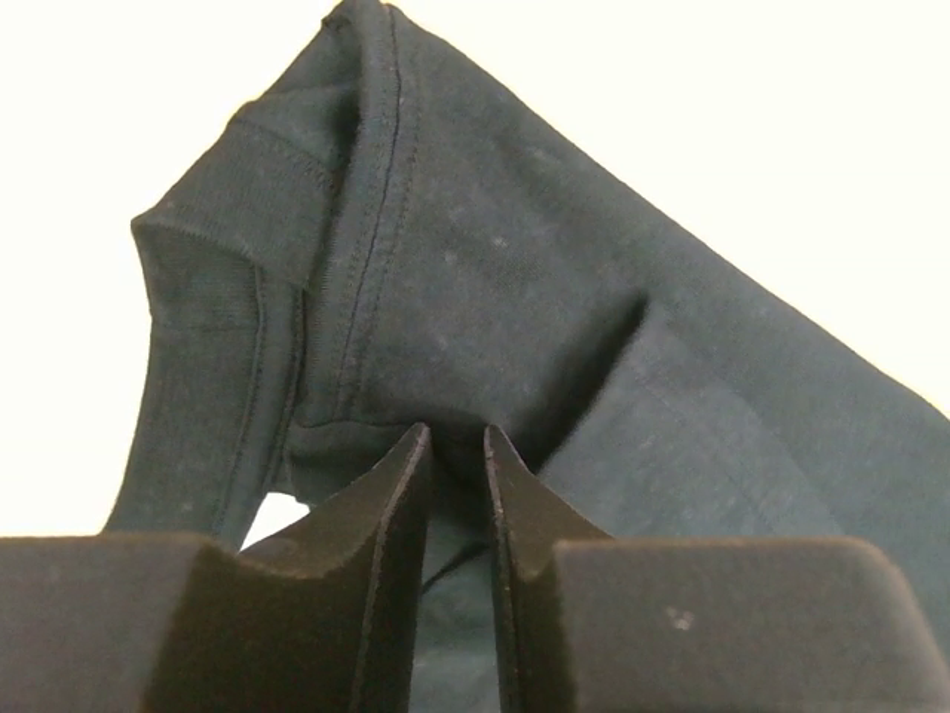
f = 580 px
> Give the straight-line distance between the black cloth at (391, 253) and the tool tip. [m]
0.050
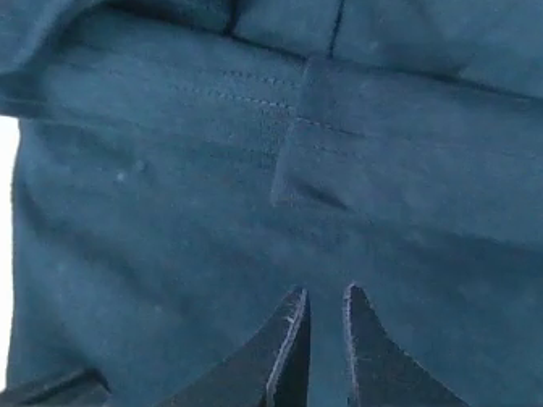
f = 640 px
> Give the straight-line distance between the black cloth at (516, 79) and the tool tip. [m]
0.077
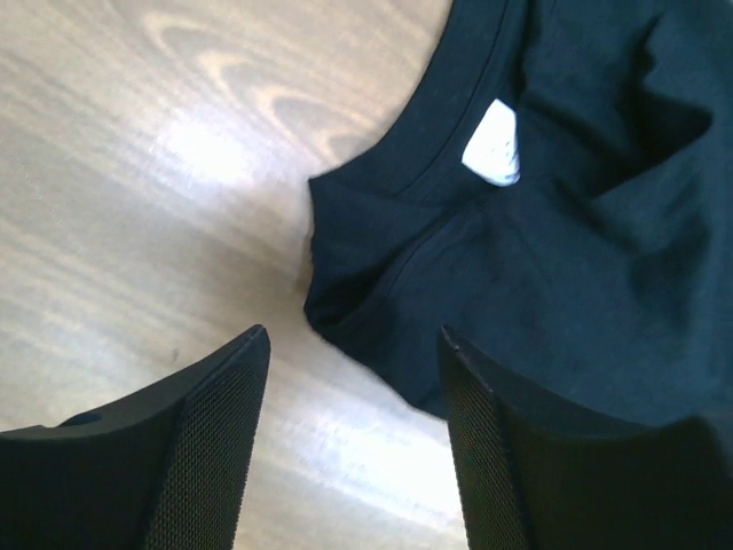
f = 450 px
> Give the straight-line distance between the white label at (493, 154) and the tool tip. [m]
0.110
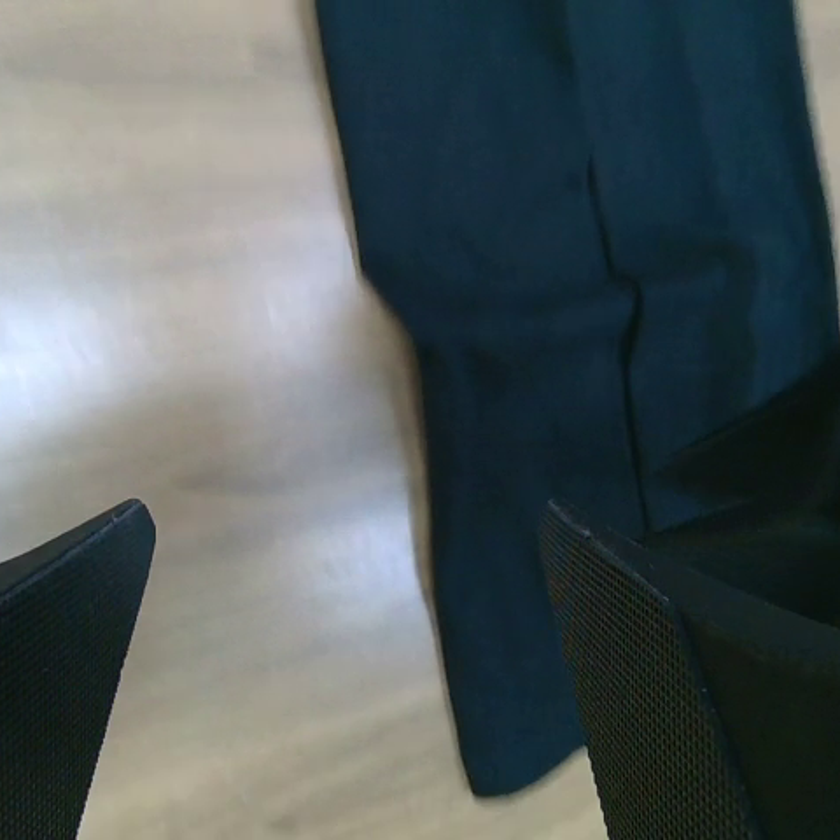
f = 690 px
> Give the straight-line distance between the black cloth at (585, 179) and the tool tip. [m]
0.210
